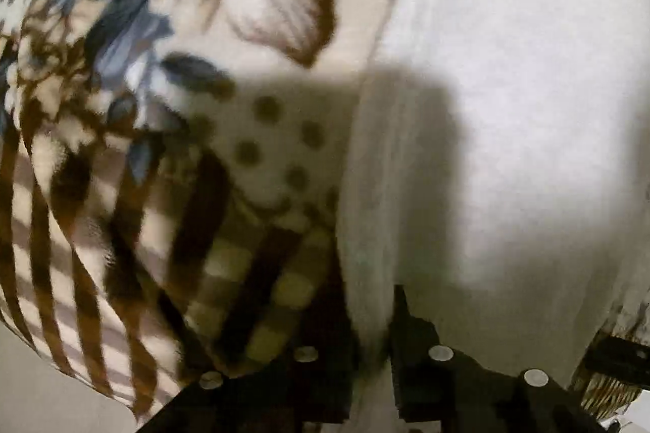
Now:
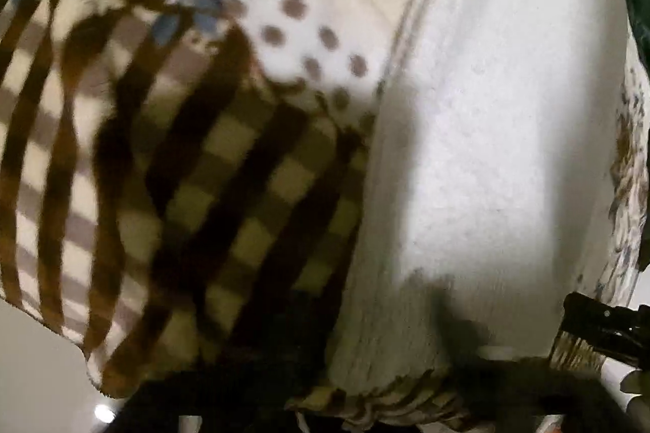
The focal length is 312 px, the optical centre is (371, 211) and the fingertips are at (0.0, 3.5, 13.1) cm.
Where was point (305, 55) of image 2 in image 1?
[287, 167]
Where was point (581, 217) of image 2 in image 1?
[620, 246]
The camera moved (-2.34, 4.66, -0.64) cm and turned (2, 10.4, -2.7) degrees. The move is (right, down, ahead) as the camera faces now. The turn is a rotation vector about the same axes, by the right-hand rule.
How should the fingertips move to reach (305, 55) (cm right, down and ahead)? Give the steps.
In image 1: (287, 167)
Lens distortion: too large to triangulate
Depth ~ 11.1 cm
Right of the camera ~ -2.6 cm
Down from the camera ~ -6.2 cm
From the fingertips = (right, down, depth) - fingertips = (-2.6, -6.2, 11.1) - (0.0, 3.5, 13.1) = (-2.6, -9.7, -2.0) cm
Between the fingers? no
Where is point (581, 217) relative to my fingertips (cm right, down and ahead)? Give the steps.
In image 1: (620, 246)
Lens distortion: too large to triangulate
Depth ~ 24.4 cm
Right of the camera ~ 19.7 cm
Down from the camera ~ 0.5 cm
From the fingertips = (right, down, depth) - fingertips = (19.7, 0.5, 24.4) - (0.0, 3.5, 13.1) = (19.7, -3.0, 11.3) cm
Between the fingers? no
